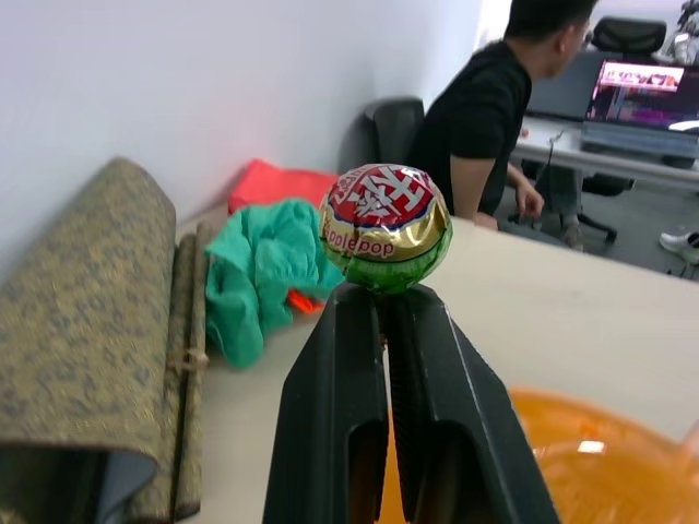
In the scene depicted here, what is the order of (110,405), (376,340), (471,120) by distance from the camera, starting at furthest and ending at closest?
(471,120) > (110,405) > (376,340)

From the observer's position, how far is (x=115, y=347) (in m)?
0.281

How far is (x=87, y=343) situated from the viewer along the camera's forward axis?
10.83 inches

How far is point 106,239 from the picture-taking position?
37.1 centimetres

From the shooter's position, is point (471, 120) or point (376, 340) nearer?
point (376, 340)

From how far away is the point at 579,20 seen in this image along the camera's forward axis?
0.902 meters

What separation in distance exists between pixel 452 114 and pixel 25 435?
92.0 cm

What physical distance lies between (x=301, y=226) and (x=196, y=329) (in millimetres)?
181

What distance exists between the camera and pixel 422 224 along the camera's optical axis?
80 millimetres

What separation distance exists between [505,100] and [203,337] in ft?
2.656

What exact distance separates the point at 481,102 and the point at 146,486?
0.901 m

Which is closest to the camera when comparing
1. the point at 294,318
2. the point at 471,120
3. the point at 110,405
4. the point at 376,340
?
the point at 376,340

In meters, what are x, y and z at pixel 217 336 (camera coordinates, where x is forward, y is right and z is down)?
(0.408, -0.123, 0.070)

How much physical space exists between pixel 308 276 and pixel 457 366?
0.395m

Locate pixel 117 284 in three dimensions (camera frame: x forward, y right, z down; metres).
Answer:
(0.328, -0.176, 0.016)

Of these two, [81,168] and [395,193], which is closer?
[395,193]

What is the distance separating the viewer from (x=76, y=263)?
0.333 meters

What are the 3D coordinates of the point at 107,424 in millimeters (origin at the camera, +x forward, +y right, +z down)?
(241, -135, 91)

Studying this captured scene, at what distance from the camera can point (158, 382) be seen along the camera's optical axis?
28.7 centimetres

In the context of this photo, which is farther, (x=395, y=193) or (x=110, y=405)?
(x=110, y=405)

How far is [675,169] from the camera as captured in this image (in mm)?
1122

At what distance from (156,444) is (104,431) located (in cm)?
3.4

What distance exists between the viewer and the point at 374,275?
0.080 m
